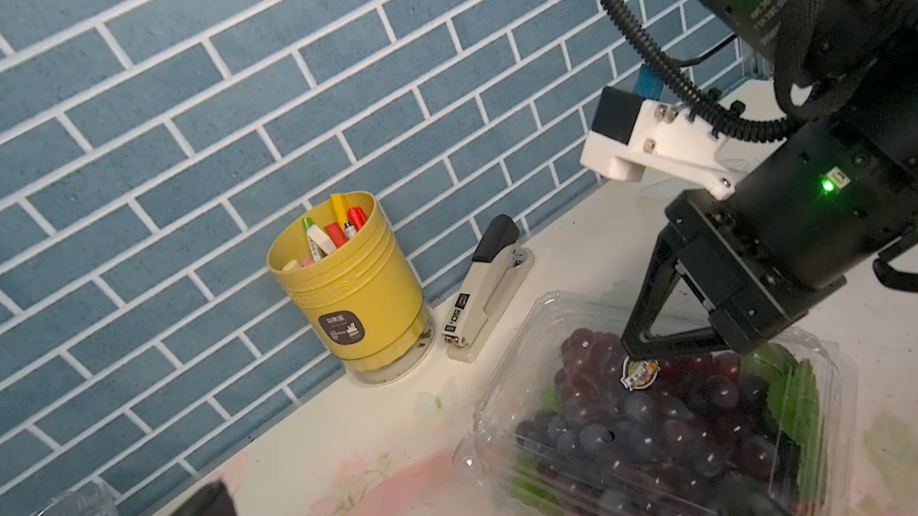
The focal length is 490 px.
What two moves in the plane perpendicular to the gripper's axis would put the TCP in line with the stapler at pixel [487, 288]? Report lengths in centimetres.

Right by 1.3 centimetres and down by 20.9 centimetres

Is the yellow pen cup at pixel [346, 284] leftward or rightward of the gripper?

Left

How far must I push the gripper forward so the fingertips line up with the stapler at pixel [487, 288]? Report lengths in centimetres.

35.3 centimetres

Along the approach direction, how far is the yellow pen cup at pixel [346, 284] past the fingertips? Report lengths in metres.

0.296 metres

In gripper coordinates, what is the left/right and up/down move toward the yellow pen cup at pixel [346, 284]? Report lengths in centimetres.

Left by 11.3 centimetres and down by 16.5 centimetres

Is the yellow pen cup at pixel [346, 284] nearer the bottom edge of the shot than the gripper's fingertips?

No

